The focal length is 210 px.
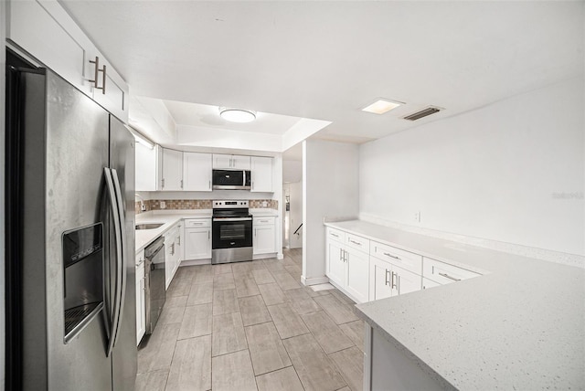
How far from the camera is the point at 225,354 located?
1825 millimetres

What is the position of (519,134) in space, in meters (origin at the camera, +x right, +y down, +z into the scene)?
(1.81, -0.48, 1.71)

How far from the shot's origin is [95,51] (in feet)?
3.80

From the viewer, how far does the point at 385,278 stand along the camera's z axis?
2191 millimetres

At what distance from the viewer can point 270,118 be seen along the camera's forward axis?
3.14 m

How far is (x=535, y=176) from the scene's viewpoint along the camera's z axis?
63.7 inches

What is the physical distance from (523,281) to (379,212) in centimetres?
195

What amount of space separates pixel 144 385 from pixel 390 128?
3306 millimetres

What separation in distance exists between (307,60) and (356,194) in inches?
98.9

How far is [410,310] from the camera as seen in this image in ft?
2.75

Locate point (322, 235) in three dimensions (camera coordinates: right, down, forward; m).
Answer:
(0.45, 0.61, 3.28)

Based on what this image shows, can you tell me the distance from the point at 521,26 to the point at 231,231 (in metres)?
4.08

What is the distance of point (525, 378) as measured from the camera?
1.72ft

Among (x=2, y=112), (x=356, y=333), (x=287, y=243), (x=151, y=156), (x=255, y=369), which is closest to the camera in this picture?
(x=2, y=112)

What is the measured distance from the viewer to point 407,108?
201 cm

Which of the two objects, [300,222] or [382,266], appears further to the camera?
[300,222]

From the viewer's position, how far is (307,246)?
3188 mm

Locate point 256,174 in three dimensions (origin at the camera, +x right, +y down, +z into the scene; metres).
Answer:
(-0.75, -0.43, 4.44)

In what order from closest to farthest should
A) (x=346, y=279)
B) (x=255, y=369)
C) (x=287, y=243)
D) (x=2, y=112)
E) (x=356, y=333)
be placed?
(x=2, y=112)
(x=255, y=369)
(x=356, y=333)
(x=346, y=279)
(x=287, y=243)

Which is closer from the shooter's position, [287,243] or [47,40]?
[47,40]

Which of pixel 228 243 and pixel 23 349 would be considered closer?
pixel 23 349

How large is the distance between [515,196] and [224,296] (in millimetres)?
3193

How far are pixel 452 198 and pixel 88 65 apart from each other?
2958 millimetres
